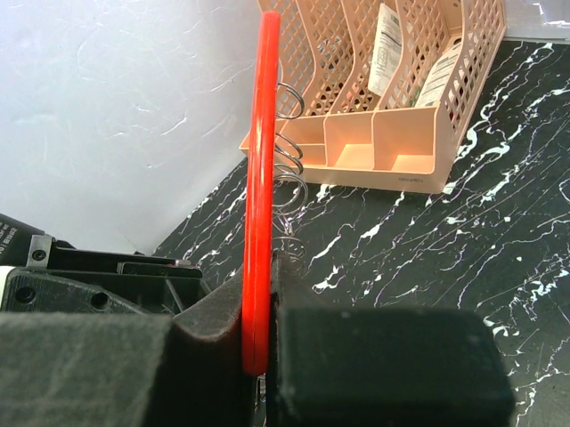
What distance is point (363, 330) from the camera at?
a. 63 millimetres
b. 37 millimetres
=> b
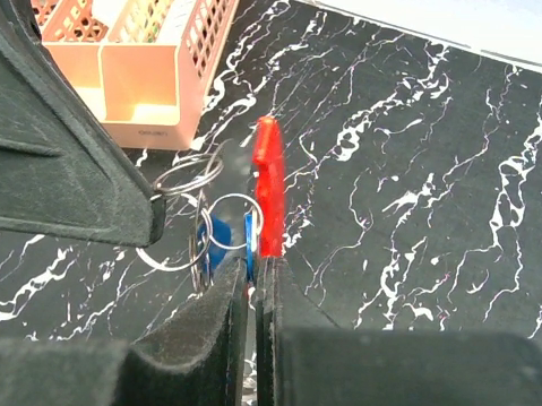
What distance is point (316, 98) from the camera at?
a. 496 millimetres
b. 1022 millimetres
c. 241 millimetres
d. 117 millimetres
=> a
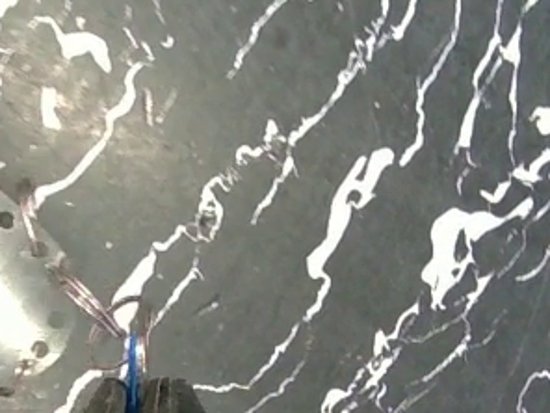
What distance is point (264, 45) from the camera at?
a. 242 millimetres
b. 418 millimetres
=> a
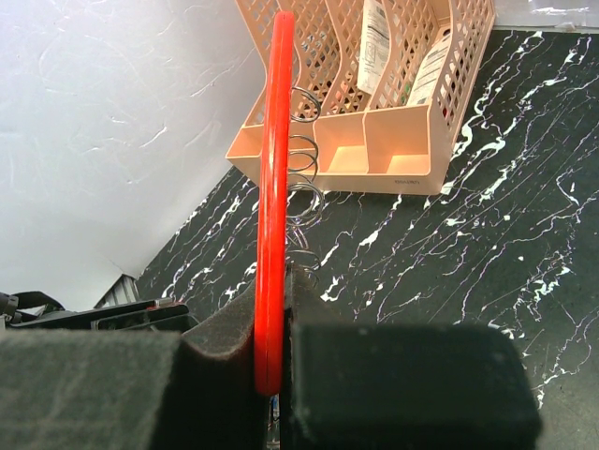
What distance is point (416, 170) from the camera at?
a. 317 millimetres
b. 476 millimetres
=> b
